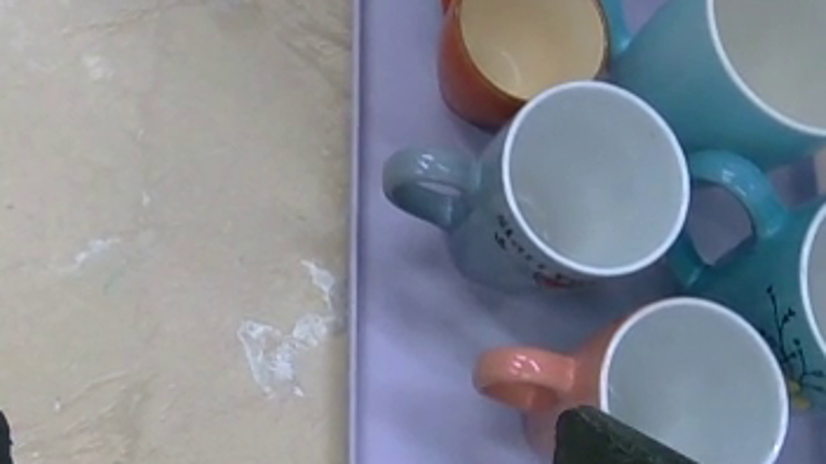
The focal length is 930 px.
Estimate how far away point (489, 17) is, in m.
0.35
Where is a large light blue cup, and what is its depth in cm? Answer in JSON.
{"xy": [780, 55], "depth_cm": 36.1}
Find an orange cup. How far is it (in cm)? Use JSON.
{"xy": [524, 22], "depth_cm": 35.7}
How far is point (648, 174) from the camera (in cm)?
32.9
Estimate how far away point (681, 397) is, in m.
0.35
